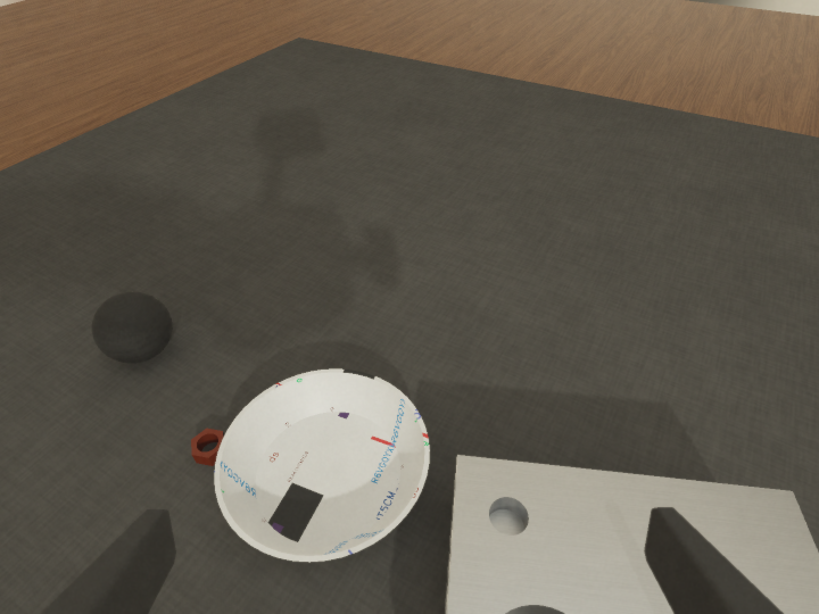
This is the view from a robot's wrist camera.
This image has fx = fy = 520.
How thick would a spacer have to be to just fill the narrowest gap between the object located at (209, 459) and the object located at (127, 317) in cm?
6.4 cm.
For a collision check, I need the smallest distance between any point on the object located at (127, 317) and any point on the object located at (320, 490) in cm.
7.9 cm.
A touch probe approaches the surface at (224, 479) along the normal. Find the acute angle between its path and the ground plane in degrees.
28 deg.
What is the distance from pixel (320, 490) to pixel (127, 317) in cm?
14.7 cm.
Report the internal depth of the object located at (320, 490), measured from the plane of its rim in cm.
2.0 cm.
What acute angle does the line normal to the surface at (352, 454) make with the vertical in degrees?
0 deg.
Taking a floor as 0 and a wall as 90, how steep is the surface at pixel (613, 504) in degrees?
0 deg.
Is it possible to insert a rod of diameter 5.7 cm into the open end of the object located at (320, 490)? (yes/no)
Yes.
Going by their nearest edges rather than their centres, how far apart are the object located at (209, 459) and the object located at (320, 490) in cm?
1.2 cm.
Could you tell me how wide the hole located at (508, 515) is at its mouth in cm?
1.6 cm.
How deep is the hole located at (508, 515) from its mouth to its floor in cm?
1.1 cm.
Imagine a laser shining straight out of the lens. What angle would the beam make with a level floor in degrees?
44 deg.
